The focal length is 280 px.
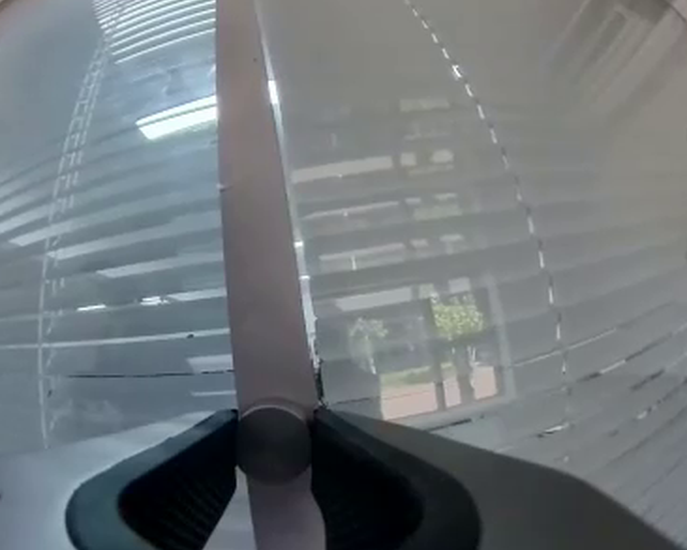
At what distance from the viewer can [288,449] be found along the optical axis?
0.094 meters

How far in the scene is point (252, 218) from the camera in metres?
0.112

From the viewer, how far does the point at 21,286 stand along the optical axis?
135 mm

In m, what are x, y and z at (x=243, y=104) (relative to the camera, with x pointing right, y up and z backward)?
(-0.045, 0.084, -0.119)

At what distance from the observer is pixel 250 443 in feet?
0.301

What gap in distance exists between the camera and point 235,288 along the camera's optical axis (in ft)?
0.348

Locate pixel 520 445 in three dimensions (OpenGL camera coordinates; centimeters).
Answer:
(11.0, -9.9, -14.8)

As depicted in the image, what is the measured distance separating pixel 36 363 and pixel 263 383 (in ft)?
0.630

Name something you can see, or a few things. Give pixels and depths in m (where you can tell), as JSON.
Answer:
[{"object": "slats", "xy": [472, 310]}, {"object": "small round knob", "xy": [271, 440], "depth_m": 0.093}]

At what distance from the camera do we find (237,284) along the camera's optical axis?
0.350ft

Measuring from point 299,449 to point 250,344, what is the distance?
1.73 inches

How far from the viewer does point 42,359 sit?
0.128 meters

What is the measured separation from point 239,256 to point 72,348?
154 millimetres

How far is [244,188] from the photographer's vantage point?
0.114 m
